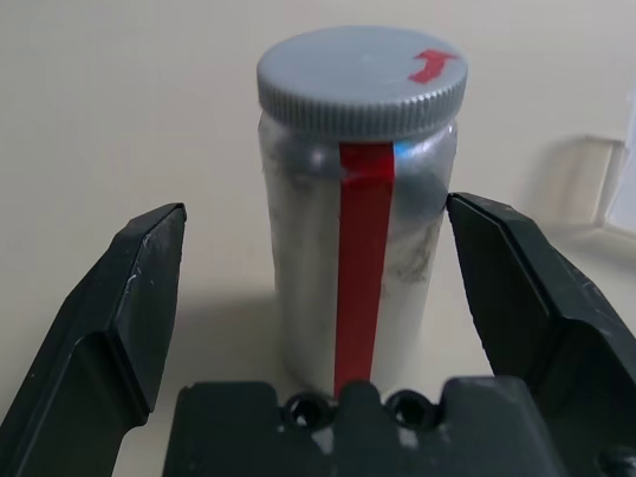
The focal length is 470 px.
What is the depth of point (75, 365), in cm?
7.5
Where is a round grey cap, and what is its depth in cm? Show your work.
Position in the image: (359, 83)
Edge pixels: (258, 84), (465, 84)
Size in the image = 465 − 258 = 207 px
Real size ≈ 4.5 cm
Distance from the camera = focal length × real size ÷ size in the image = 470 × 4.5 ÷ 207 = 10.2 cm
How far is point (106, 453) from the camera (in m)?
0.082
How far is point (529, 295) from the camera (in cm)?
8.5
